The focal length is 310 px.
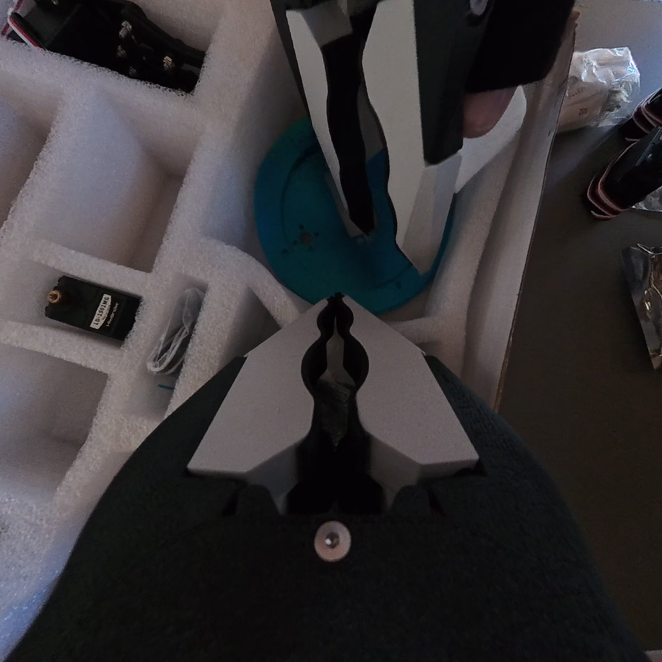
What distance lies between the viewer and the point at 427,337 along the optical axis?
0.13 metres

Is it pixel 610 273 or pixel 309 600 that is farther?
pixel 610 273

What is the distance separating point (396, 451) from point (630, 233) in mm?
261

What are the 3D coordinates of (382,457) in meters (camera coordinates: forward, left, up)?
(0.069, -0.012, -0.029)

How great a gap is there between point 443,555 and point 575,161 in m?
0.28

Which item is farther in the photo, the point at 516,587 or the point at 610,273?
the point at 610,273

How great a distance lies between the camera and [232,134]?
141 mm

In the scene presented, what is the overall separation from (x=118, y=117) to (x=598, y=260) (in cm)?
30.1

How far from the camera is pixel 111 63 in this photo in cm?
18.1

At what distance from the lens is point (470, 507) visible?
0.06 metres

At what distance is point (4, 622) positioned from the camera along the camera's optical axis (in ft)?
0.36

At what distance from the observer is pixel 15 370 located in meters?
0.14

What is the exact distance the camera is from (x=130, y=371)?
124 mm

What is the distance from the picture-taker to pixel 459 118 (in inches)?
3.53

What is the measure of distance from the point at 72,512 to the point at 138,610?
10.4 centimetres

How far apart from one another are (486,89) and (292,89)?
136 millimetres

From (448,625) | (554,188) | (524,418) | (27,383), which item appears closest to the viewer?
(448,625)

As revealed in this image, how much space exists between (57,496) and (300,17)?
0.20 meters

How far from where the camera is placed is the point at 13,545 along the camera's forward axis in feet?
0.37

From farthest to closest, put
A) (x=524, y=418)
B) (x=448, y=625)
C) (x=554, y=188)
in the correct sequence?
(x=554, y=188) > (x=524, y=418) > (x=448, y=625)

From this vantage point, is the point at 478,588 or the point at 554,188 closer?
the point at 478,588

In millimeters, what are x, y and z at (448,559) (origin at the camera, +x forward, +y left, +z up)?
(47, -19, -36)

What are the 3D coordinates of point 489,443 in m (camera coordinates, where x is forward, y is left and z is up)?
(0.069, -0.037, -0.026)
